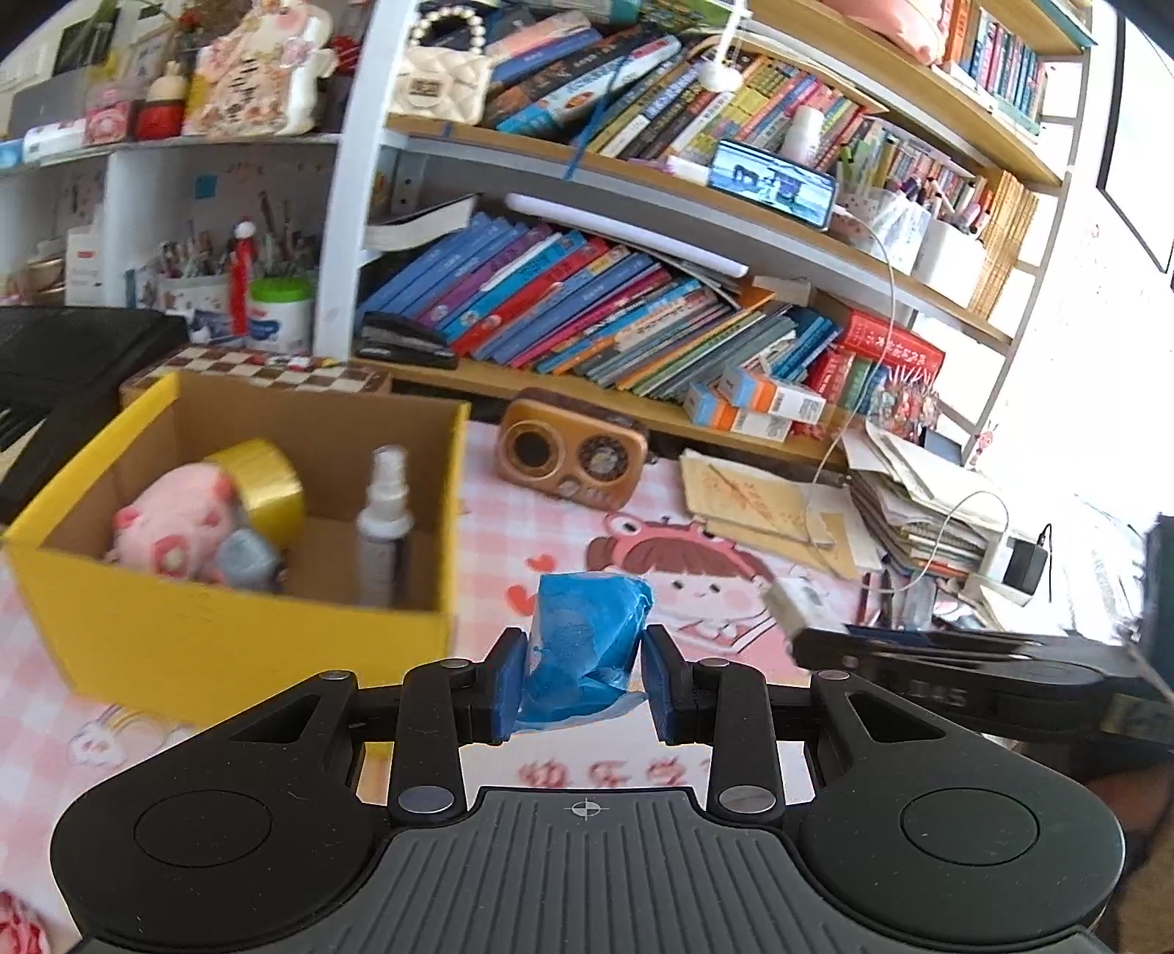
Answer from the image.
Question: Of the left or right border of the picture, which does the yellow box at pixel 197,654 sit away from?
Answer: right

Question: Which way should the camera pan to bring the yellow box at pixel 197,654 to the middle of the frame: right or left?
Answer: left

